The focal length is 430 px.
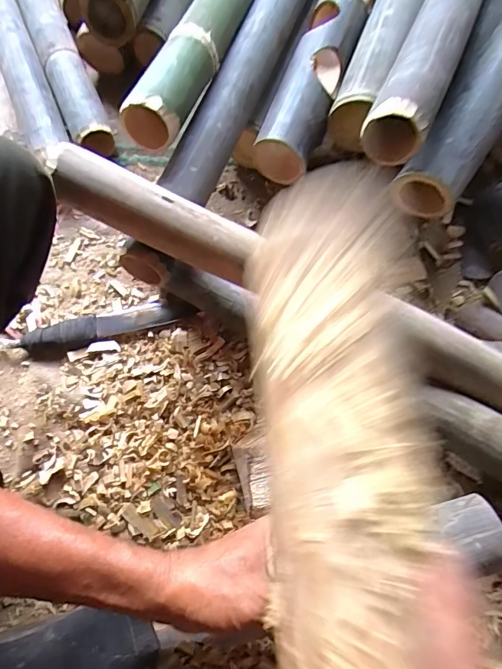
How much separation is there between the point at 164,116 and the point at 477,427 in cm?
47.4

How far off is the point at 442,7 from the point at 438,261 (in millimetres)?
296

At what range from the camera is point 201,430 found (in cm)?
54.6

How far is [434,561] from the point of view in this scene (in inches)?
16.28

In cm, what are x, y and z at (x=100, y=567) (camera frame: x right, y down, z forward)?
(-9.9, 15.3, 25.9)

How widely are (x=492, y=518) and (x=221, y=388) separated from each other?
0.320m

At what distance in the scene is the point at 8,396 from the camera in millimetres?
538

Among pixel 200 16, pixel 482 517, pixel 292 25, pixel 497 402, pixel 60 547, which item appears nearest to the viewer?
pixel 60 547

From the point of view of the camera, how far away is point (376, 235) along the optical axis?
616mm

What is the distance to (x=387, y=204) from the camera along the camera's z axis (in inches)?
23.29

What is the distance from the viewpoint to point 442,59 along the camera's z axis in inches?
19.58

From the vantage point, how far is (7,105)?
0.689 m

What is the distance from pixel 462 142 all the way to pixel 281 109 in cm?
22.0

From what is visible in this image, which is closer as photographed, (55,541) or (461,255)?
(55,541)

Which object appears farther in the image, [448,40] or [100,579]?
[448,40]

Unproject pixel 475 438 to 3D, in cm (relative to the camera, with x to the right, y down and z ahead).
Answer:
(22.9, 11.2, 46.8)

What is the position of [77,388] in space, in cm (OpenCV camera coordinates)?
(-23.6, 7.5, 54.8)

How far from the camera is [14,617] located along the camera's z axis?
0.456 m

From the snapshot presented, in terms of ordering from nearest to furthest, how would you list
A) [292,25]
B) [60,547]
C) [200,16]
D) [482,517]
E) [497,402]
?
[60,547] → [482,517] → [497,402] → [200,16] → [292,25]

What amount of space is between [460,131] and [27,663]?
727mm

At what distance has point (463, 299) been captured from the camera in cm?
64.7

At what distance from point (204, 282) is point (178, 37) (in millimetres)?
288

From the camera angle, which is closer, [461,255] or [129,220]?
[129,220]
